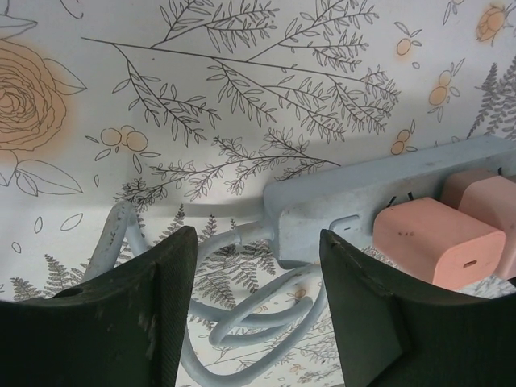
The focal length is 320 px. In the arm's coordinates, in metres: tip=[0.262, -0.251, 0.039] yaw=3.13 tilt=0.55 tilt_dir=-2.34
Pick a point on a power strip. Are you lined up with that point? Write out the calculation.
Power strip: pixel (339, 201)
Where the gripper would land: (236, 205)
Gap right in the image: about 0.044 m
Gap up in the image: about 0.008 m
Image right, in the arm's axes = (cos(yaw), sin(yaw)) = (cos(3.13), sin(3.13)) = (-1.000, 0.012)
Image up, in the arm's axes = (-sin(yaw), cos(yaw)) = (-0.012, -1.000)
Move = gap right * image right + gap up * image up = 0.044 * (-1.000, 0.012) + 0.008 * (-0.012, -1.000) = (-0.044, -0.007) m
Target = tip + move = (0.262, -0.251) + (-0.044, -0.007) = (0.218, -0.258) m
Distance to move = sqrt((-0.044)^2 + (-0.007)^2) = 0.045 m
Lined up (within 0.02 m)? 0.045 >= 0.02, so no
